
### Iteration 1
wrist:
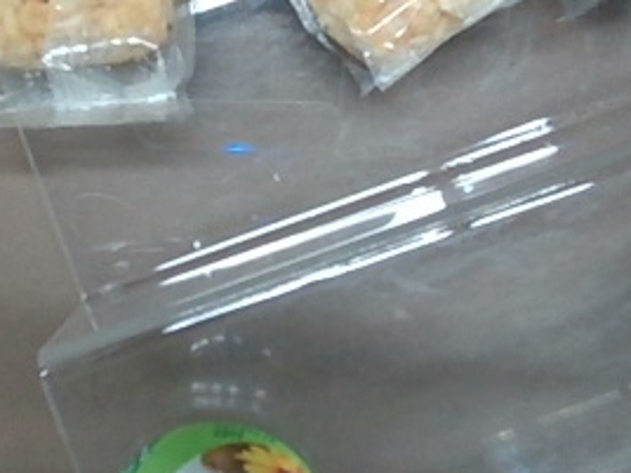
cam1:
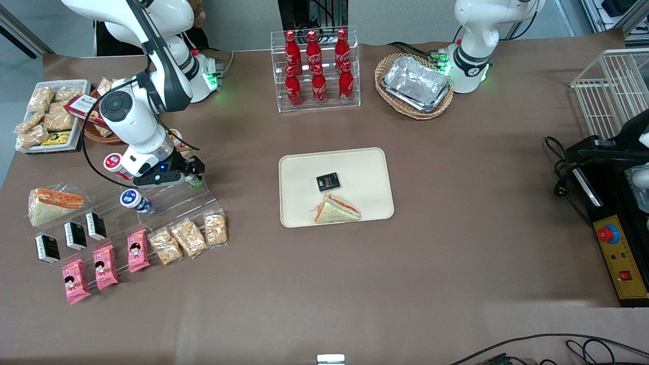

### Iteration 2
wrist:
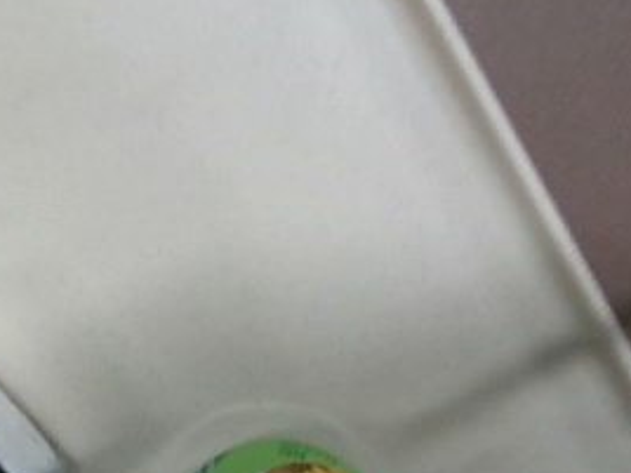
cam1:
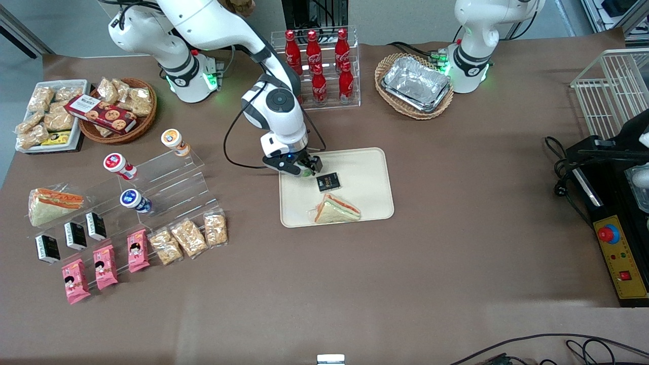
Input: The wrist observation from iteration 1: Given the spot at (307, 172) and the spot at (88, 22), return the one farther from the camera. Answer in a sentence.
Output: The spot at (307, 172) is more distant.
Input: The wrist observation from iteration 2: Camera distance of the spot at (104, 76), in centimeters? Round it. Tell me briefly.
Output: Estimated at 21 cm.
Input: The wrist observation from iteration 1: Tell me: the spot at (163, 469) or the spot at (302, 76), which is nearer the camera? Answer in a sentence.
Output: The spot at (163, 469) is nearer the lens.
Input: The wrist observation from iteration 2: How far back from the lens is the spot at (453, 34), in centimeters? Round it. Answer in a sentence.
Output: I'd estimate 20 cm.
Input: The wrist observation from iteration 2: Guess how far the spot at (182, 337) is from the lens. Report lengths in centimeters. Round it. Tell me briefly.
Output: Around 22 cm.
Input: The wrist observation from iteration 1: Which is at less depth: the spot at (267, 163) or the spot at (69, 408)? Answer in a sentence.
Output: The spot at (69, 408) is closer.
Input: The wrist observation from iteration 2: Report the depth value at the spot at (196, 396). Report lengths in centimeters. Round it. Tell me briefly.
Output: Roughly 22 cm from the viewpoint.
